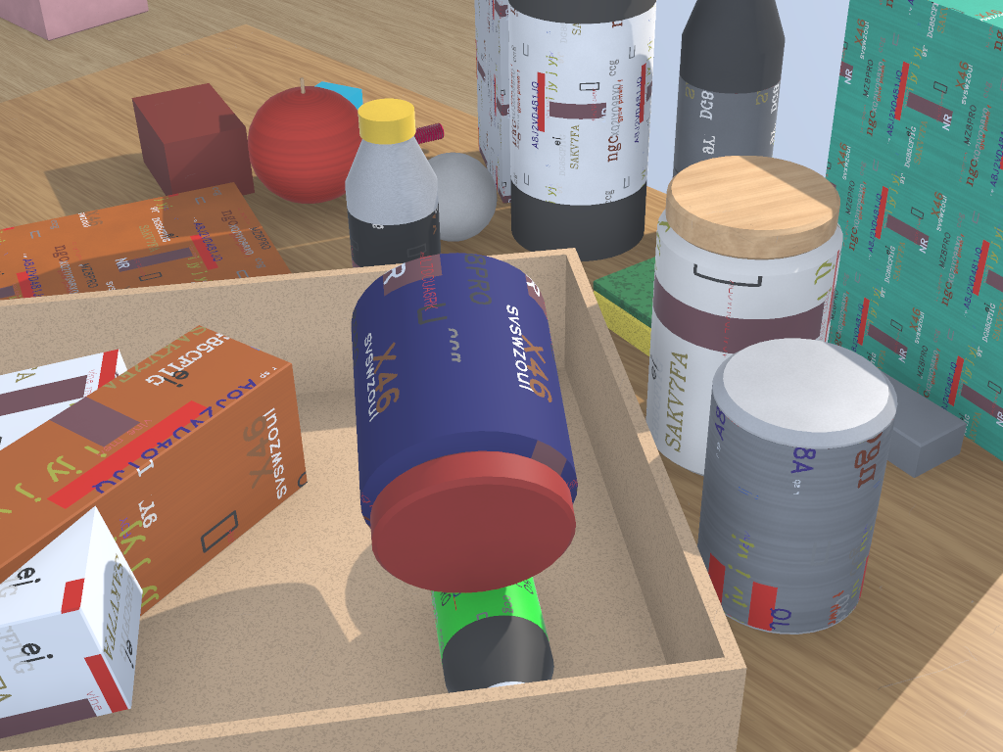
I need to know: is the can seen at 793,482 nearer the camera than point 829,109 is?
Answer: Yep
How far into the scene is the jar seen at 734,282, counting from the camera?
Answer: Roughly 58.8 cm
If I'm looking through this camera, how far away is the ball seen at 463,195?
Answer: Roughly 82.6 cm
